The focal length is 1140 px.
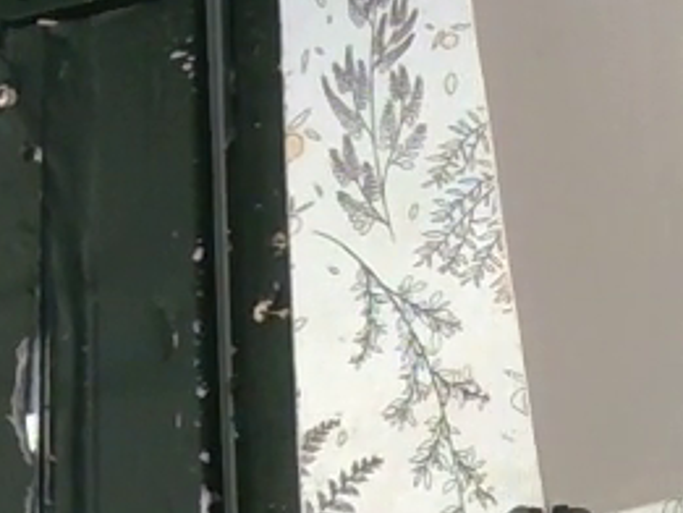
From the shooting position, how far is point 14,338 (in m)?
0.43

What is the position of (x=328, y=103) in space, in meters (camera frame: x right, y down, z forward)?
(-0.003, -0.053, 0.415)

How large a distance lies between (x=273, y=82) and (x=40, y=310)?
0.12 meters

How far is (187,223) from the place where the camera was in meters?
0.42

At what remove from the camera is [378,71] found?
1.350 feet

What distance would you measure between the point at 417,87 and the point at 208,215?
0.09 metres

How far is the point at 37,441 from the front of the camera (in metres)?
0.41

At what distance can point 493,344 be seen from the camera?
0.36m

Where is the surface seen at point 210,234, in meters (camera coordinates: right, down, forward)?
(-0.044, -0.007, 0.419)

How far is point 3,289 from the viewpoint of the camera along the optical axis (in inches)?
17.21

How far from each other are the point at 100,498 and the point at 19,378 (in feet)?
0.18

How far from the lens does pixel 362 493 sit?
1.188ft

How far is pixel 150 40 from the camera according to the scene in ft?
1.48

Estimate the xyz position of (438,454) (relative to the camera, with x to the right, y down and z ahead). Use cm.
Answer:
(3.1, 6.3, 35.7)

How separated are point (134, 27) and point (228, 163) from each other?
0.07 metres

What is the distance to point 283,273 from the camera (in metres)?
0.41
